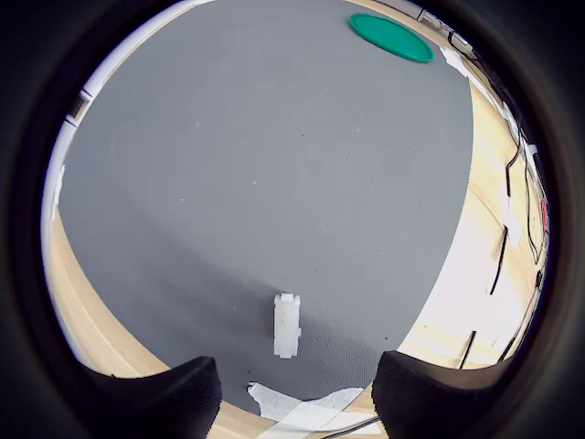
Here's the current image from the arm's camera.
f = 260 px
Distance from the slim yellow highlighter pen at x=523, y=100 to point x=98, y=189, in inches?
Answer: I can't find the slim yellow highlighter pen in this picture.
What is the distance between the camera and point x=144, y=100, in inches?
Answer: About 5.1 in.
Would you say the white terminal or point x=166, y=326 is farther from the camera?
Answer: Point x=166, y=326.
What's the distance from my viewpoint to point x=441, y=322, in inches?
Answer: About 4.9 in.
